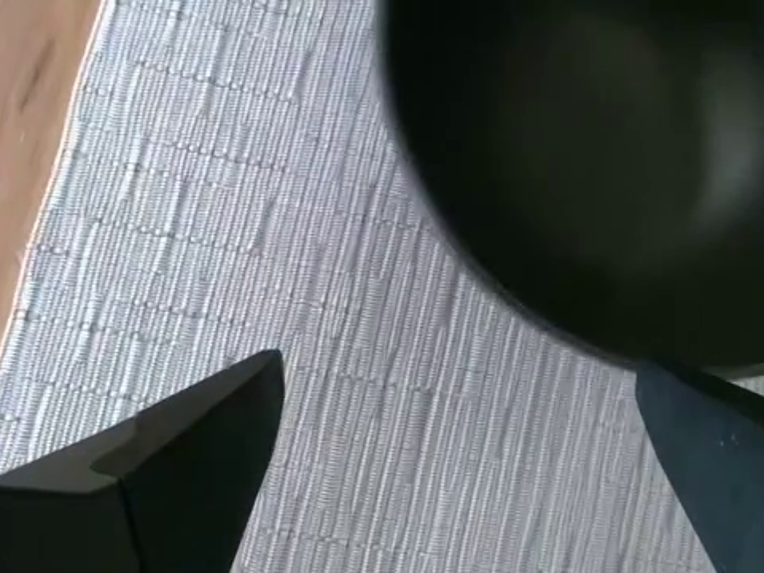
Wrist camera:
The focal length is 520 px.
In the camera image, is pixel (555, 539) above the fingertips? No.
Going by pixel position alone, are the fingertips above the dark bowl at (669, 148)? No.
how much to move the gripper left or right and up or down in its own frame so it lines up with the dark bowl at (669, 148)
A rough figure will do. 7 centimetres to the right, 4 centimetres up.
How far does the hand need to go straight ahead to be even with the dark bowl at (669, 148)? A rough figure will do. Approx. 9 centimetres.
